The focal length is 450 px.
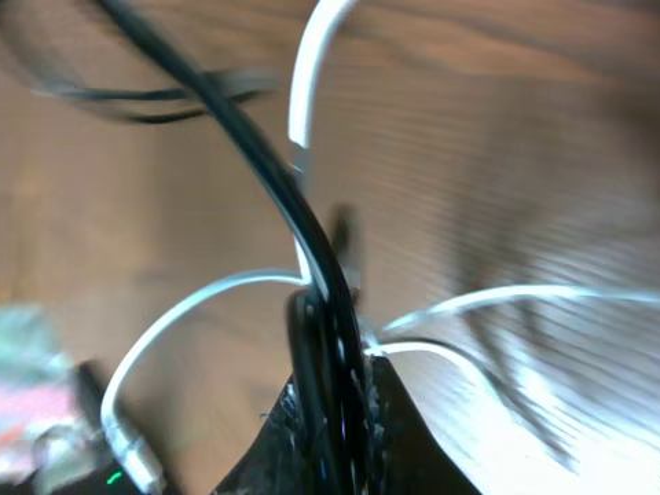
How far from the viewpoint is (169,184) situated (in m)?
0.382

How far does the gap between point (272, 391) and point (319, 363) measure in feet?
0.742

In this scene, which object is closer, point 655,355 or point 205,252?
point 655,355

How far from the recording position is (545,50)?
0.158 m

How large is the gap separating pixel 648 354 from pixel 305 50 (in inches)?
8.41

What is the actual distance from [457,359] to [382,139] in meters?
0.107

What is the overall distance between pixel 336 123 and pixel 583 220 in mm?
131

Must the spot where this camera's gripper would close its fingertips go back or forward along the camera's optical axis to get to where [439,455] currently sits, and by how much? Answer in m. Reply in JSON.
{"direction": "back", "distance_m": 0.035}

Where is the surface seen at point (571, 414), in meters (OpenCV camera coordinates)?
(0.088, 0.061, 0.161)

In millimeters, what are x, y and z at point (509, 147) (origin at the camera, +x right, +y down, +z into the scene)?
(69, -38, 170)

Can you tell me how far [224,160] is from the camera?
1.040 feet

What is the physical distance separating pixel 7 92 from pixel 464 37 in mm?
821

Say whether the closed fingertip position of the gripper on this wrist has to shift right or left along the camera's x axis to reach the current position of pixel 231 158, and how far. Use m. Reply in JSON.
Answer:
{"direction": "left", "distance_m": 0.069}

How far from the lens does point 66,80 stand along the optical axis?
0.578 metres

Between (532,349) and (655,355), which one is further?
(532,349)

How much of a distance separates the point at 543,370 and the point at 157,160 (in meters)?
0.350

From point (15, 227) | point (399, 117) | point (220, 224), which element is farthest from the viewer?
point (15, 227)

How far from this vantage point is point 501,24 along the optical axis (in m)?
0.169

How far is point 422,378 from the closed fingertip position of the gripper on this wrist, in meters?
0.123

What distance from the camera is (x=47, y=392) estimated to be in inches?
37.29

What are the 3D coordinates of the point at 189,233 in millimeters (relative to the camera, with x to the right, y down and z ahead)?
(-114, -12, 363)

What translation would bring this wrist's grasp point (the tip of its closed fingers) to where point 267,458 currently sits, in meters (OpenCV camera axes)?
(-0.009, -0.006, -0.035)

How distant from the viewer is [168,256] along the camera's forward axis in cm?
39.4

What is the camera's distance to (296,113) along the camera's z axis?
0.258 m

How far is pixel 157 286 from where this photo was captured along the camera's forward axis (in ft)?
1.366

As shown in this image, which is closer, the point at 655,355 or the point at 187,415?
the point at 655,355

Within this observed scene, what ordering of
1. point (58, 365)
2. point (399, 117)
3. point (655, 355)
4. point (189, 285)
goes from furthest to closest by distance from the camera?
point (58, 365)
point (189, 285)
point (399, 117)
point (655, 355)
